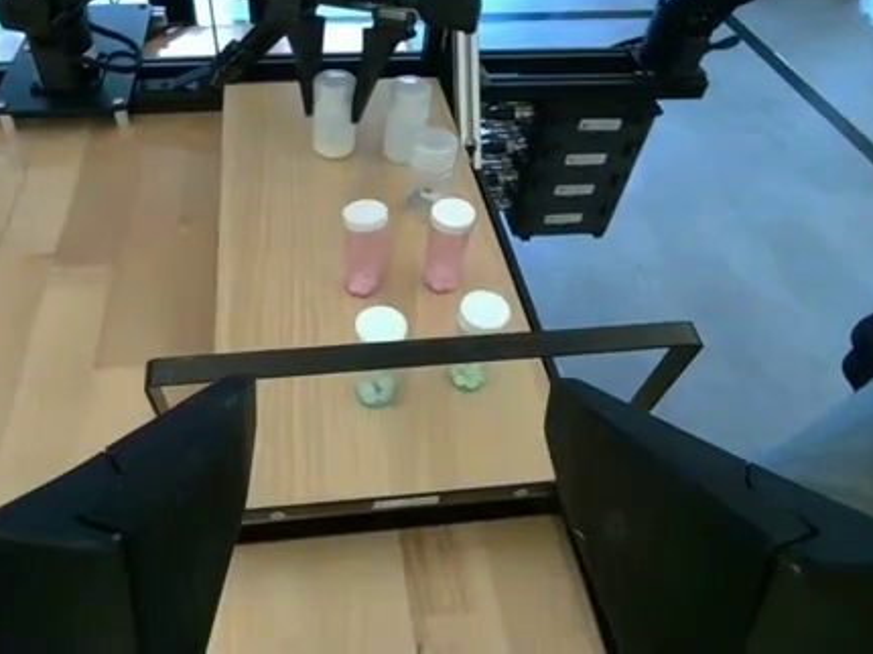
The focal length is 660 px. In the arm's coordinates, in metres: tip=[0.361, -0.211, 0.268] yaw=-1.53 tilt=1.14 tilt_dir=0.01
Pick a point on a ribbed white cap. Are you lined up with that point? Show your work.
Ribbed white cap: pixel (382, 321)
Where the gripper would land if lowered vertically: below the image
Error right in the image ≈ 0.017 m
Error up in the image ≈ 0.167 m
Image right, in the arm's axes = (cos(yaw), sin(yaw)) = (cos(-1.53), sin(-1.53)) = (0.041, -0.999)
Image up, in the arm's axes = (-sin(yaw), cos(yaw)) = (0.999, 0.041)
Move = error right × image right + error up × image up = 0.017 × (0.041, -0.999) + 0.167 × (0.999, 0.041) = (0.168, -0.010) m
New position = tip + move = (0.361, -0.211) + (0.168, -0.010) = (0.529, -0.221) m
Distance to move = √(0.168² + (-0.010)²) = 0.168 m
Lined up (within 0.02 m)? 0.168 ≥ 0.02, so no
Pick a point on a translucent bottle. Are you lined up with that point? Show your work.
Translucent bottle: pixel (486, 309)
Where the gripper would land if lowered vertically: below the image
Error right in the image ≈ 0.072 m
Error up in the image ≈ 0.177 m
Image right, in the arm's axes = (cos(yaw), sin(yaw)) = (cos(-1.53), sin(-1.53)) = (0.041, -0.999)
Image up, in the arm's axes = (-sin(yaw), cos(yaw)) = (0.999, 0.041)
Move = error right × image right + error up × image up = 0.072 × (0.041, -0.999) + 0.177 × (0.999, 0.041) = (0.180, -0.065) m
New position = tip + move = (0.361, -0.211) + (0.180, -0.065) = (0.541, -0.276) m
Distance to move = √(0.180² + (-0.065)²) = 0.191 m
Lined up (within 0.02 m)? 0.191 ≥ 0.02, so no
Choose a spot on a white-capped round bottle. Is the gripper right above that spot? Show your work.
White-capped round bottle: pixel (336, 84)
Where the gripper would land if lowered vertically: below the image
Error right in the image ≈ -0.011 m
Error up in the image ≈ 0.398 m
Image right, in the arm's axes = (cos(yaw), sin(yaw)) = (cos(-1.53), sin(-1.53)) = (0.041, -0.999)
Image up, in the arm's axes = (-sin(yaw), cos(yaw)) = (0.999, 0.041)
Move = error right × image right + error up × image up = -0.011 × (0.041, -0.999) + 0.398 × (0.999, 0.041) = (0.397, 0.027) m
New position = tip + move = (0.361, -0.211) + (0.397, 0.027) = (0.758, -0.184) m
Distance to move = √(0.397² + 0.027²) = 0.398 m
Lined up (within 0.02 m)? 0.398 ≥ 0.02, so no
